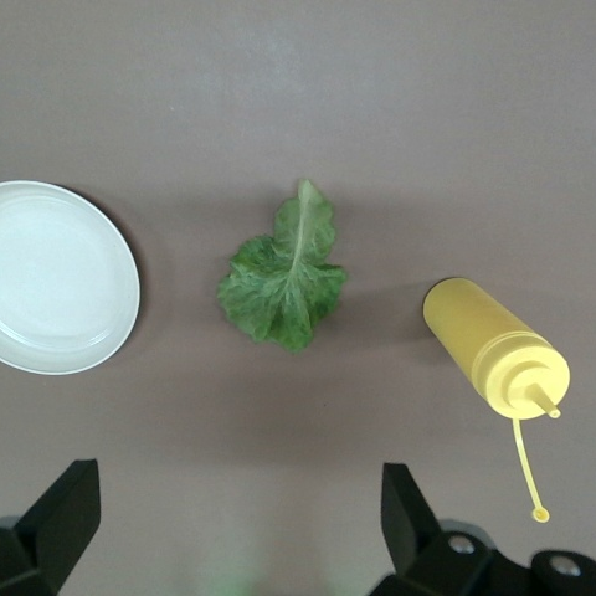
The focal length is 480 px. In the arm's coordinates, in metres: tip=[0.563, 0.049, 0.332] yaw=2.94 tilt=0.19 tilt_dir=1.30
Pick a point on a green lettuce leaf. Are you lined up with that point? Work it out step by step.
Green lettuce leaf: at (283, 283)
Going straight down, the gripper lands at: (266, 261)
Error right in the image ≈ 0.016 m
Error up in the image ≈ -0.020 m
Image right, in the arm's axes = (cos(yaw), sin(yaw)) = (cos(2.94), sin(2.94)) = (-0.980, 0.200)
Image up, in the arm's axes = (-sin(yaw), cos(yaw)) = (-0.200, -0.980)
Move = error right × image right + error up × image up = 0.016 × (-0.980, 0.200) + (-0.020) × (-0.200, -0.980) = (-0.012, 0.023) m
New position = tip + move = (0.563, 0.049) + (-0.012, 0.023) = (0.551, 0.072) m
Distance to move = √((-0.012)² + 0.023²) = 0.026 m
Lined up (within 0.02 m)? 0.026 ≥ 0.02, so no
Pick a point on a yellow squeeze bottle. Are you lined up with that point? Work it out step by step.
Yellow squeeze bottle: at (492, 342)
Going straight down, the gripper lands at: (266, 261)
Error right in the image ≈ 0.170 m
Error up in the image ≈ -0.032 m
Image right, in the arm's axes = (cos(yaw), sin(yaw)) = (cos(2.94), sin(2.94)) = (-0.980, 0.200)
Image up, in the arm's axes = (-sin(yaw), cos(yaw)) = (-0.200, -0.980)
Move = error right × image right + error up × image up = 0.170 × (-0.980, 0.200) + (-0.032) × (-0.200, -0.980) = (-0.160, 0.065) m
New position = tip + move = (0.563, 0.049) + (-0.160, 0.065) = (0.403, 0.114) m
Distance to move = √((-0.160)² + 0.065²) = 0.173 m
Lined up (within 0.02 m)? 0.173 ≥ 0.02, so no
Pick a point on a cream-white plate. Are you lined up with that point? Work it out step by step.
Cream-white plate: at (39, 277)
Going straight down, the gripper lands at: (266, 261)
Error right in the image ≈ -0.234 m
Error up in the image ≈ -0.015 m
Image right, in the arm's axes = (cos(yaw), sin(yaw)) = (cos(2.94), sin(2.94)) = (-0.980, 0.200)
Image up, in the arm's axes = (-sin(yaw), cos(yaw)) = (-0.200, -0.980)
Move = error right × image right + error up × image up = -0.234 × (-0.980, 0.200) + (-0.015) × (-0.200, -0.980) = (0.232, -0.032) m
New position = tip + move = (0.563, 0.049) + (0.232, -0.032) = (0.795, 0.017) m
Distance to move = √(0.232² + (-0.032)²) = 0.234 m
Lined up (within 0.02 m)? 0.234 ≥ 0.02, so no
